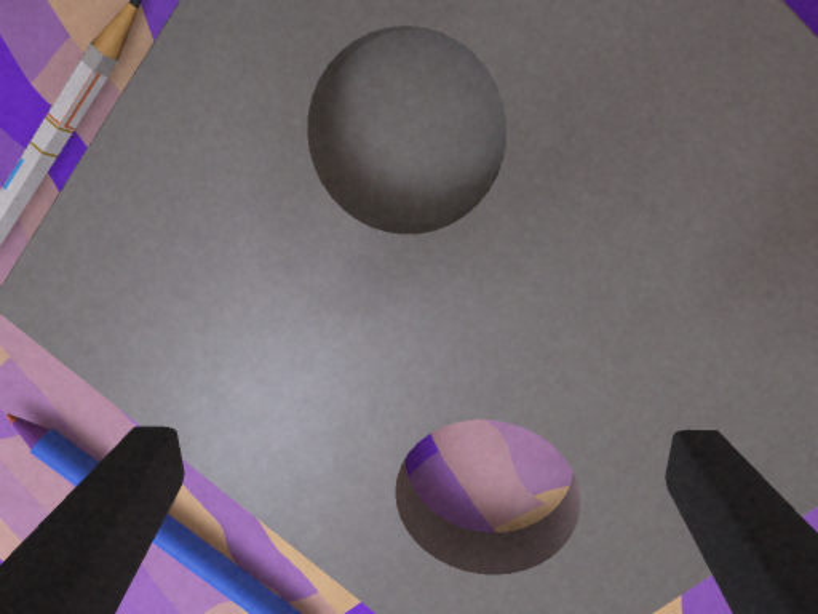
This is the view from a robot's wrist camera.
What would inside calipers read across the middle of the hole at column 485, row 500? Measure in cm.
5
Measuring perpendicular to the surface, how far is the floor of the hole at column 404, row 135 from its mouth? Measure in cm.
1
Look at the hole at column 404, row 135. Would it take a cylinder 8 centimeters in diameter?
no
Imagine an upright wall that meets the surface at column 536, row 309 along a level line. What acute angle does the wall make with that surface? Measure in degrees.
90
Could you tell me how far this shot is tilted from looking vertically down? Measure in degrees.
21
